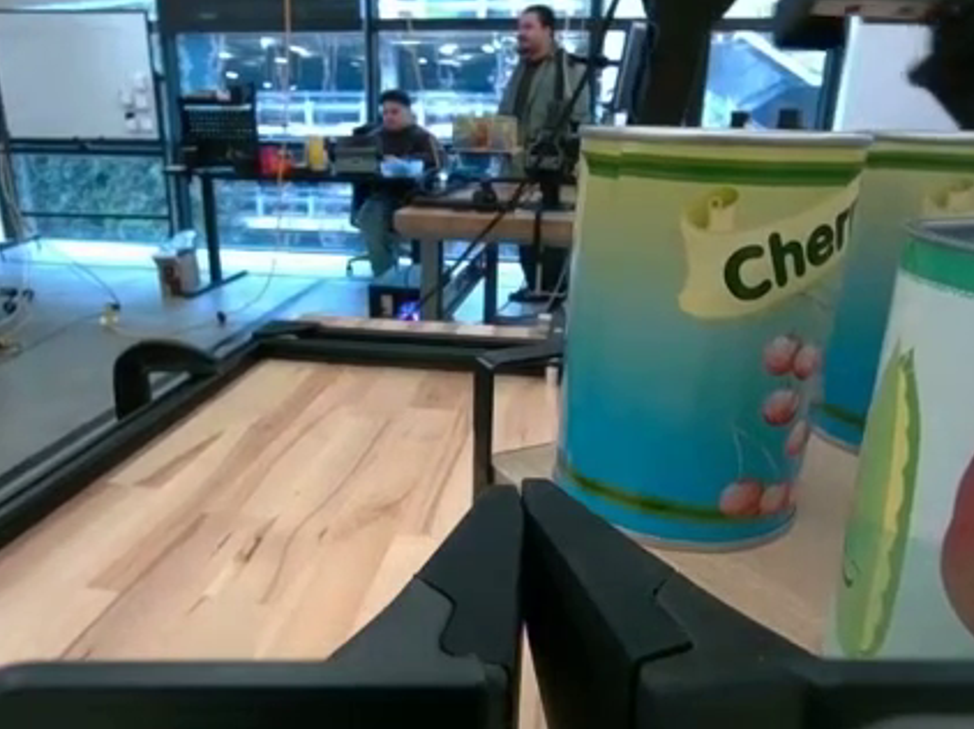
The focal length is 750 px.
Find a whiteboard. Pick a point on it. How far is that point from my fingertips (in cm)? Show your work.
Where the fingertips would meet: at (515, 515), depth ≈ 11.0 cm
Whiteboard: at (72, 56), depth ≈ 483.8 cm
Forward = object depth - fingertip depth = 483.8 - 11.0 = 472.8 cm
Right of the fingertips ≈ -244.4 cm
Down from the fingertips ≈ -215.6 cm
Straight-line distance = √(forward² + right² + down²) = √(472.8² + (-244.4)² + (-215.6)²) = 574.2 cm
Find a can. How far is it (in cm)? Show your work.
Position in the image: (712, 206)
Edge pixels: (691, 545), (726, 133)
Span in the image = √((726 - 691)² + (545 - 133)²) = 413 px
True span ≈ 9.6 cm
Depth = focal length · true span / span in the image = 750 · 9.6 / 413 = 17.4 cm
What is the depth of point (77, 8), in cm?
476.4
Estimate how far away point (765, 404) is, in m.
0.17
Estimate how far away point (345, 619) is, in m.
0.40
